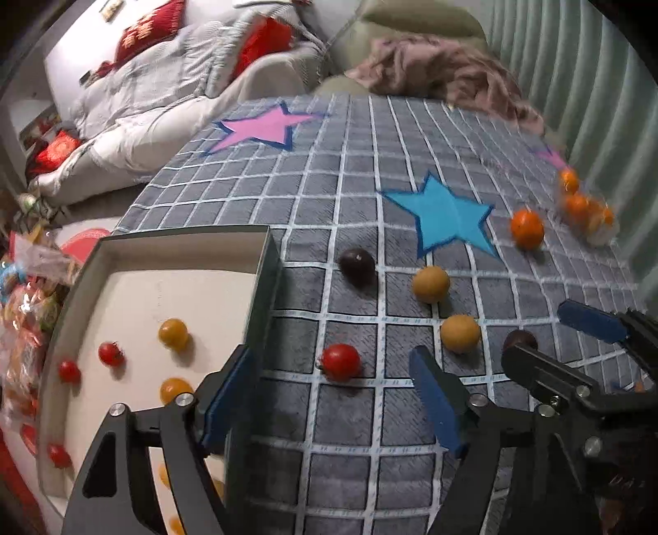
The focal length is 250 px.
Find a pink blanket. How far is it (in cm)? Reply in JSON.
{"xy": [471, 84], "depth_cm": 57.0}
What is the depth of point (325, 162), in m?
0.28
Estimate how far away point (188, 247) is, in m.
0.19
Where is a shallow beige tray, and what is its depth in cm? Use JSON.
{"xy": [209, 277], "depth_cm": 18.9}
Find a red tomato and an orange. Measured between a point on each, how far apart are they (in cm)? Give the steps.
Red tomato: at (341, 361), depth ~ 13.6 cm
Orange: at (526, 225), depth ~ 18.2 cm
Gap in the image plane ~ 20.1 cm
Depth gap = 18.2 - 13.6 = 4.6 cm
Distance = sqrt(gap in the image plane**2 + depth gap**2) = sqrt(20.1**2 + 4.6**2) = 20.6 cm
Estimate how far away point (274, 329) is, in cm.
16.6
